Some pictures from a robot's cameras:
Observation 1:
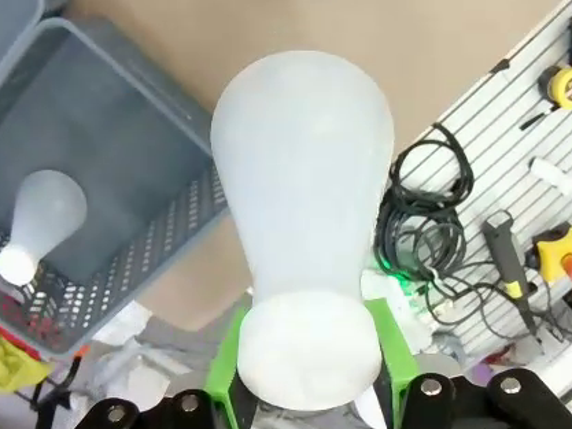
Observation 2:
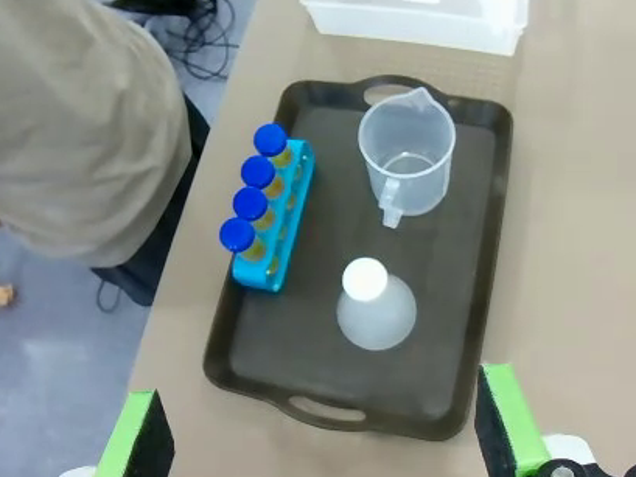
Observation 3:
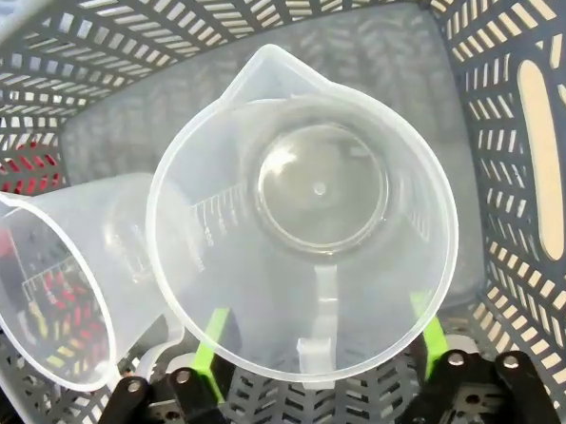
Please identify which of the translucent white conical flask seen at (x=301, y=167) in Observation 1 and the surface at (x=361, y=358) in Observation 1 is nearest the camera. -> The surface at (x=361, y=358) in Observation 1.
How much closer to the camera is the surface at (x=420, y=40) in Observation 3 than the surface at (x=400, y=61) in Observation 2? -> 54.1 cm.
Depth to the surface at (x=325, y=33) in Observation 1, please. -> 48.5 cm.
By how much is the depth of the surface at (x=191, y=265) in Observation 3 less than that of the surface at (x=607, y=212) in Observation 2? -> 47.6 cm.
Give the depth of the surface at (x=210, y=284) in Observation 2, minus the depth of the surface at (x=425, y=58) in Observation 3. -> 48.1 cm.
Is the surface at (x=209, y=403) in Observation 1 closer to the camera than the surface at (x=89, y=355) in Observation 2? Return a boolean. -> True
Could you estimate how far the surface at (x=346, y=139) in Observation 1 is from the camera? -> 17.8 cm.
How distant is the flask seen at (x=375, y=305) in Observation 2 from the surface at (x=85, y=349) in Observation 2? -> 142.3 cm.
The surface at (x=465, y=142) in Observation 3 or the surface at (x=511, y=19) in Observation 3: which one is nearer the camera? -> The surface at (x=511, y=19) in Observation 3.
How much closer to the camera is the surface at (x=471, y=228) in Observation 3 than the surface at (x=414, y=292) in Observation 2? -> 41.3 cm.
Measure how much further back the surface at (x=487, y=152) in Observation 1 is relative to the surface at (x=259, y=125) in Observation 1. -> 54.5 cm.
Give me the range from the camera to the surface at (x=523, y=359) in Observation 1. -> 94.3 cm.
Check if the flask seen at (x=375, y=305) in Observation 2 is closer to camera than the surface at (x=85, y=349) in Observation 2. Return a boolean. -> True
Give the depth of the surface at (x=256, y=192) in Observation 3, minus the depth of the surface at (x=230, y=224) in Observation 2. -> -34.1 cm.
